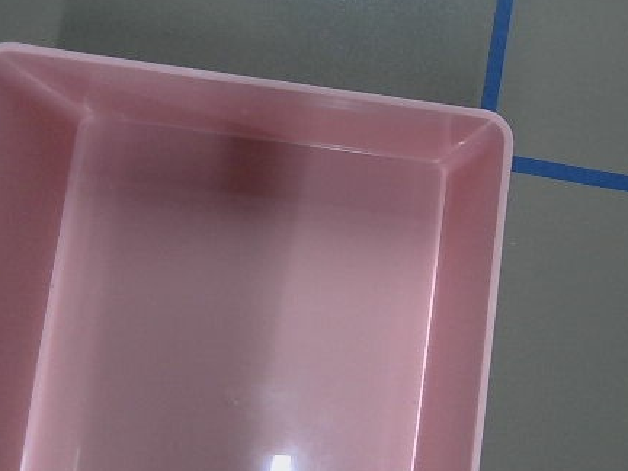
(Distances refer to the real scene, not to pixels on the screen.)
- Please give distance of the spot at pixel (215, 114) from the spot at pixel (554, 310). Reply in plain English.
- In the real scene, the spot at pixel (215, 114) and the spot at pixel (554, 310) are separated by 23.1 cm, point to point.
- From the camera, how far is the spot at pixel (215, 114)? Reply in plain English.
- Along the camera's viewing axis, the spot at pixel (215, 114) is 36.5 cm out.
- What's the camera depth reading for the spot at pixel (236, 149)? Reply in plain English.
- Along the camera's viewing axis, the spot at pixel (236, 149) is 40.4 cm out.
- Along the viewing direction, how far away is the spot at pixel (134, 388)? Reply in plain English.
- From the viewpoint of this photo, the spot at pixel (134, 388) is 39.9 cm away.
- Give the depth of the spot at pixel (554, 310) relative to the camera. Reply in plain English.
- The spot at pixel (554, 310) lies at roughly 40.3 cm from the camera.
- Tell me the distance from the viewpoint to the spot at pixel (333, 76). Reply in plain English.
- Measured from the camera, the spot at pixel (333, 76) is 40.7 cm away.
